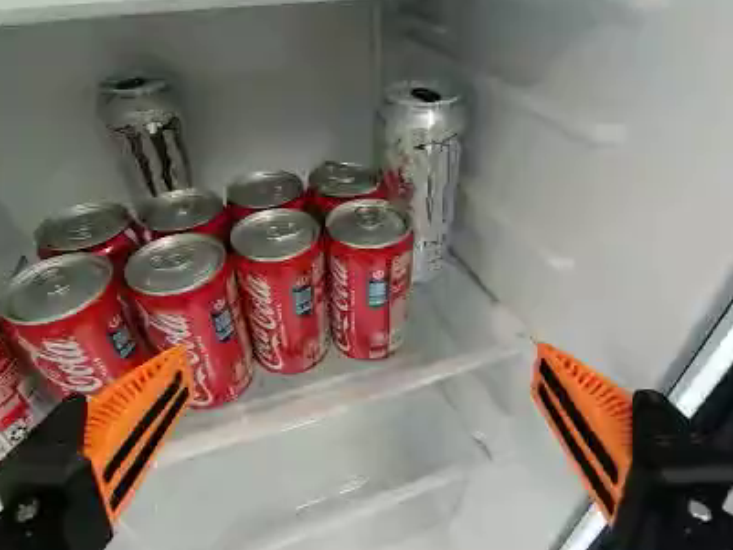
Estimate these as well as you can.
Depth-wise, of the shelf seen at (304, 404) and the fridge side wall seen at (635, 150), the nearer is the fridge side wall.
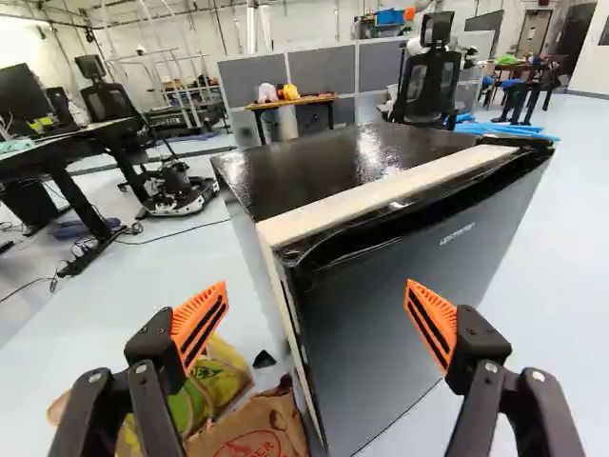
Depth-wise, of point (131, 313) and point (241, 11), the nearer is point (131, 313).
